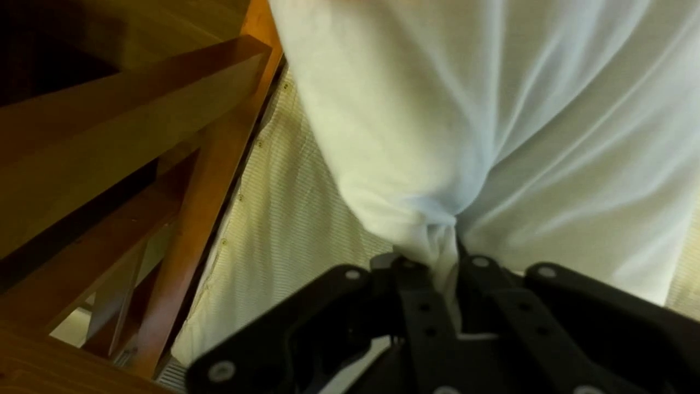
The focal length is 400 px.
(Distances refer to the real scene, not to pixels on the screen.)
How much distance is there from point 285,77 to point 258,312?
1.822ft

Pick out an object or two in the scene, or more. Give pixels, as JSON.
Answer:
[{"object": "pillow case", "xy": [394, 126]}]

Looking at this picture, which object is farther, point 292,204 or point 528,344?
point 292,204

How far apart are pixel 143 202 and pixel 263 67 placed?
315mm

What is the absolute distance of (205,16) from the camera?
1.389m

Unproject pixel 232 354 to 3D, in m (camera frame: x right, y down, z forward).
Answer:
(-0.027, 0.034, 0.089)

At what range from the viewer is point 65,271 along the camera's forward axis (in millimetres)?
534

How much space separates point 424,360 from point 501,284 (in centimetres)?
4.8

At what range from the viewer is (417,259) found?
0.129 metres

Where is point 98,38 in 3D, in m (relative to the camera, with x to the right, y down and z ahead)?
(-0.923, -0.586, 1.458)

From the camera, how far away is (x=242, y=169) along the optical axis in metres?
0.772

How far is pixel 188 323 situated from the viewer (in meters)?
1.021

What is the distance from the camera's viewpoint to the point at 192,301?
1005 millimetres

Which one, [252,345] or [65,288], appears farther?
[65,288]

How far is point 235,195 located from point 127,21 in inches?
40.58

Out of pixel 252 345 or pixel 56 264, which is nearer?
pixel 252 345

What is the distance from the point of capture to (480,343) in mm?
94

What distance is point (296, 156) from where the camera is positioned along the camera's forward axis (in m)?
0.758
